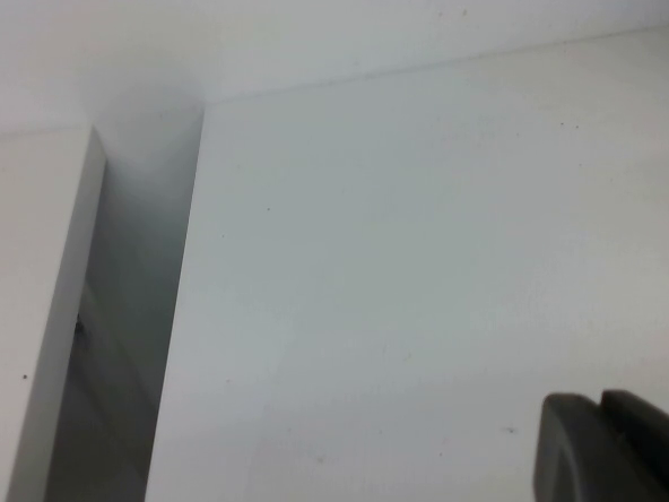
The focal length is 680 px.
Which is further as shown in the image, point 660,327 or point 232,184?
point 232,184

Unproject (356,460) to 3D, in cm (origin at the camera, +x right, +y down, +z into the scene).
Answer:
(0.9, 8.9, 28.8)

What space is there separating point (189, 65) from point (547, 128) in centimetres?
25.4

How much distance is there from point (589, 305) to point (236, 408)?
178mm

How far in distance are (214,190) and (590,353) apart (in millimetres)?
261

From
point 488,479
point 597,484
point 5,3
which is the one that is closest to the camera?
point 597,484

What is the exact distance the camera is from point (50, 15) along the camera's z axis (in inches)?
18.04

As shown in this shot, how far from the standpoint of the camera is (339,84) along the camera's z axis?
530 mm

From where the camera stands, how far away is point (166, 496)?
28.8 centimetres

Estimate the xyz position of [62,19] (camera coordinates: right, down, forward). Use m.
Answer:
(-0.182, -0.155, 0.462)

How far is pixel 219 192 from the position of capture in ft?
1.503

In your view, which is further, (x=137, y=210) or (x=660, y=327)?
(x=137, y=210)

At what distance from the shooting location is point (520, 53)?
535 millimetres

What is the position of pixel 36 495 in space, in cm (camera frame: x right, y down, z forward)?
(-13.8, 11.4, 31.4)

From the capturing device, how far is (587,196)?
0.403 metres

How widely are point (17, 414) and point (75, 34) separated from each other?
26.7 centimetres

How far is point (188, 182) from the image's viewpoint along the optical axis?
1.877ft

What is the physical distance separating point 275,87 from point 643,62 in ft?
0.886

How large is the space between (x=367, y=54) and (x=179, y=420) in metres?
0.305

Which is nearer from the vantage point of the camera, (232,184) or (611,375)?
(611,375)

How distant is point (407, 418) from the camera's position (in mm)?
301

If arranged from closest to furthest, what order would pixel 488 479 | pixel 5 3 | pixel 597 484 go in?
pixel 597 484 → pixel 488 479 → pixel 5 3

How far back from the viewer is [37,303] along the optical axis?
0.396 metres
